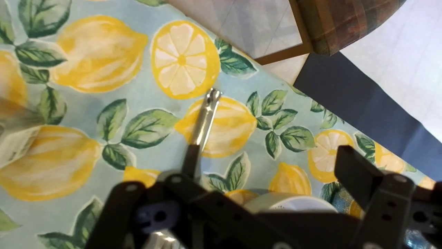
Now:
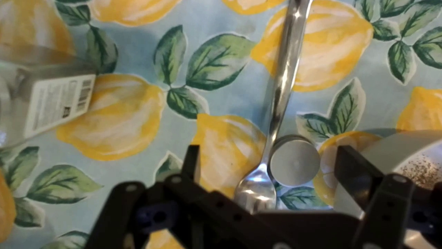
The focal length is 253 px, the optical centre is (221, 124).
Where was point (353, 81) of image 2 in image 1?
[243, 154]
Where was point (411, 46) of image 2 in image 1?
[279, 135]
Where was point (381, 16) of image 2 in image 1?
[262, 114]
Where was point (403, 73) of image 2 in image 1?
[274, 152]
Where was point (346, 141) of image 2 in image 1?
[236, 196]
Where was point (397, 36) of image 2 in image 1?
[271, 128]
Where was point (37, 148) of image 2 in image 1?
out of view
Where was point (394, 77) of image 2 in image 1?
[268, 154]
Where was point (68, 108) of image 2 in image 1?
[14, 153]
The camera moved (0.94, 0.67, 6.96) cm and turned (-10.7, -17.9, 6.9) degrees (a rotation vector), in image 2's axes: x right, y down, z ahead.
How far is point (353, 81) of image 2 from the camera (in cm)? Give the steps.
Match in image 1: (243, 154)
Lens distortion: small
Without the rotation = (243, 154) rotated by (10.7, 17.9, -6.9) degrees = (328, 99)
Parallax in x = 328 - 353 = -25 px
Pixels from centre = 328 - 221 = 107 px
Depth = (focal length * move right - pixels from centre * move ahead) / parallax = (253 * 0.94 - 107 * 6.96) / (-25) = (237.82 - 744.72) / (-25) = -506.9 / (-25) = 20.3 cm
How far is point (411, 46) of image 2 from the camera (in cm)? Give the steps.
Match in image 1: (279, 135)
Lens distortion: small
Without the rotation = (279, 135) rotated by (10.7, 17.9, -6.9) degrees = (371, 72)
Parallax in x = 371 - 411 = -40 px
Pixels from centre = 371 - 221 = 150 px
Depth = (focal length * move right - pixels from centre * move ahead) / parallax = (253 * 0.94 - 150 * 6.96) / (-40) = (237.82 - 1044) / (-40) = -806.18 / (-40) = 20.2 cm
